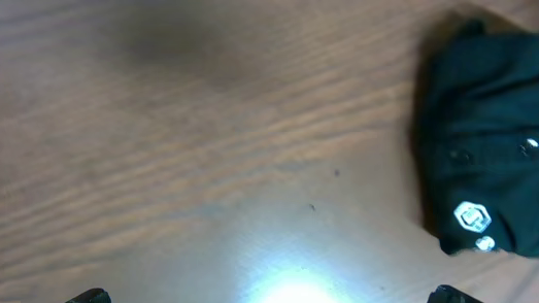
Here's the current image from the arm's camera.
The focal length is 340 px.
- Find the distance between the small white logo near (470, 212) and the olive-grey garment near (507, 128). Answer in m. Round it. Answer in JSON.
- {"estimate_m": 0.07}
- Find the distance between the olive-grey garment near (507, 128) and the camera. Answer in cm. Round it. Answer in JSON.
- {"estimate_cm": 26}
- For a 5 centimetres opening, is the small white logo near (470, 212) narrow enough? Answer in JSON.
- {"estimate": true}
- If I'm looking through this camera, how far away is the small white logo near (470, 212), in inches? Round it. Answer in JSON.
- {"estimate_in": 11}
